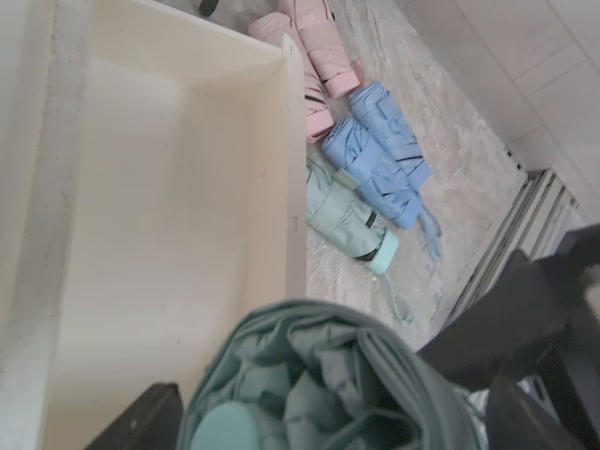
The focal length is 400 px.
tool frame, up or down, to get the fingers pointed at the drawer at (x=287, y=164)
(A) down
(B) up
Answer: (A) down
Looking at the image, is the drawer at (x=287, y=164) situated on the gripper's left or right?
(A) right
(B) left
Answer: (B) left
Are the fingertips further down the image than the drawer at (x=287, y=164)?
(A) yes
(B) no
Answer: (A) yes
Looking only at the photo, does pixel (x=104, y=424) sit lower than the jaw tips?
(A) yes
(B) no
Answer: (A) yes
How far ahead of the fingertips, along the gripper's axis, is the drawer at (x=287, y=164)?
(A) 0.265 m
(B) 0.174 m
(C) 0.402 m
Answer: (B) 0.174 m
